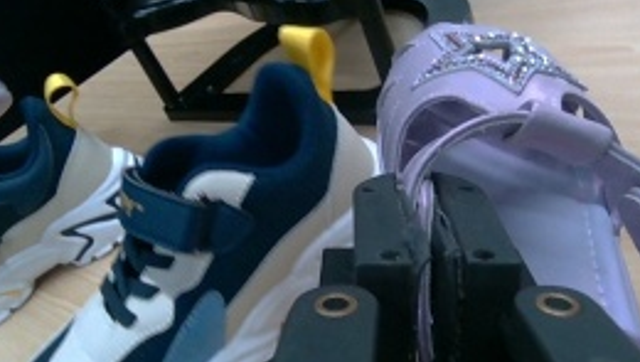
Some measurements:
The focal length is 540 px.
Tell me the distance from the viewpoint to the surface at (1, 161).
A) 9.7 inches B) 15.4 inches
B
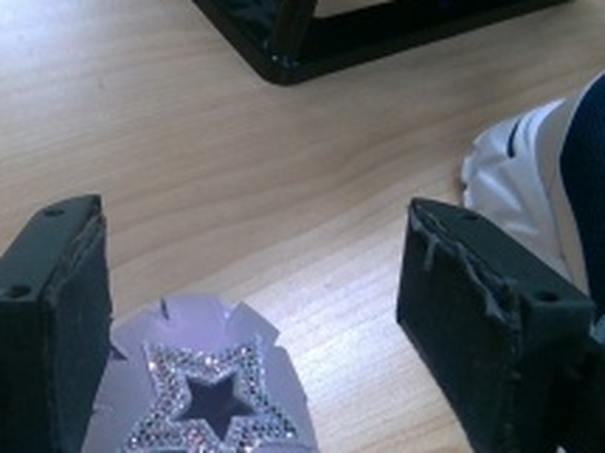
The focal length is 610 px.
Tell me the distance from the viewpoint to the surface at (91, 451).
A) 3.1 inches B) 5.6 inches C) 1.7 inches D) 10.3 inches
B
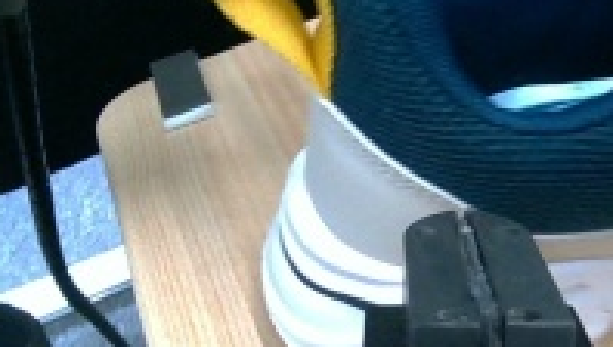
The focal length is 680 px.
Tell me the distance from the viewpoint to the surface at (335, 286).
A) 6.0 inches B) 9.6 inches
A
